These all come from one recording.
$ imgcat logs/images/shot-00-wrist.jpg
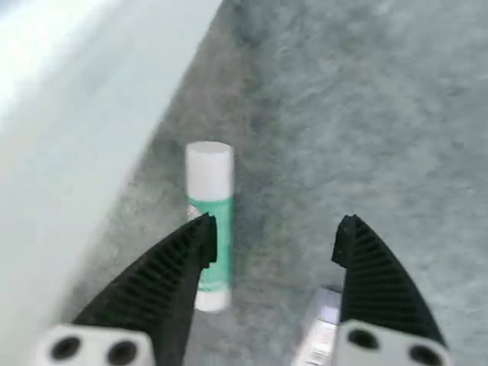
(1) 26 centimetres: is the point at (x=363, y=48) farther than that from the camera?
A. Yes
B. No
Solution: B.
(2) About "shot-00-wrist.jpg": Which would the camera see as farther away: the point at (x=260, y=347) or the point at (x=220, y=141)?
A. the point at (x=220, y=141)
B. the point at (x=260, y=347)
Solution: B.
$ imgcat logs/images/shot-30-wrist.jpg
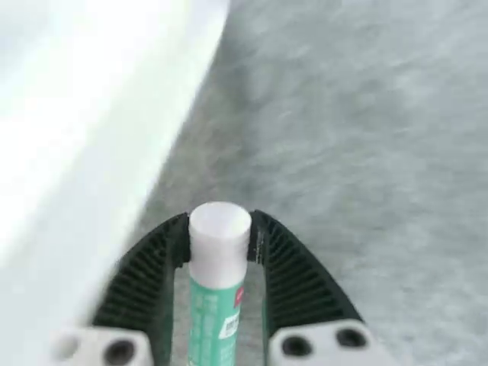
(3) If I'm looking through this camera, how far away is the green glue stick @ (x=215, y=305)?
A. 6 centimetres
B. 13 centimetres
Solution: B.
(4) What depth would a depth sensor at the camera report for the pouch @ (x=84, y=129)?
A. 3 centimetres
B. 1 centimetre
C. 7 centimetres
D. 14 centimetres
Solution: D.
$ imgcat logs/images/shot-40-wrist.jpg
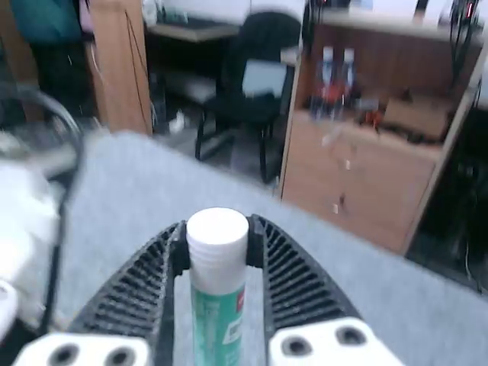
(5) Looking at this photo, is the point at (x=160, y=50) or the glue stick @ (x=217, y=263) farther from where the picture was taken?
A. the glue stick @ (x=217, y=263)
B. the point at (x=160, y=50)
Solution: B.
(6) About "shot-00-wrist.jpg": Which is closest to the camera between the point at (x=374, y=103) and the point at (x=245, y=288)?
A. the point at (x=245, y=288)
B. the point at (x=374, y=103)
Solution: B.
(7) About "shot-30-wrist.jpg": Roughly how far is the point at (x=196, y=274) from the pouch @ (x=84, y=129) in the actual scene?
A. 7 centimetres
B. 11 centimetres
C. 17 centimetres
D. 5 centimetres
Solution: A.
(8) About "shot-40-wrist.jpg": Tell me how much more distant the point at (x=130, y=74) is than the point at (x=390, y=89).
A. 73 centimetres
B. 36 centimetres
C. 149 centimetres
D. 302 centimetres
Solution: A.
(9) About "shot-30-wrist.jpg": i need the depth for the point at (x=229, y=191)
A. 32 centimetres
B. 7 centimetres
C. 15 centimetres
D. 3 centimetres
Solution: C.
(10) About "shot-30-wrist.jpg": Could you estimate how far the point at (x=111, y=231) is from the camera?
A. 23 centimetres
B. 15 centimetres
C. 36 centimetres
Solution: B.
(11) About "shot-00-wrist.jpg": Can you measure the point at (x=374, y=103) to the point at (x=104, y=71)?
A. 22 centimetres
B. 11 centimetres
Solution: B.
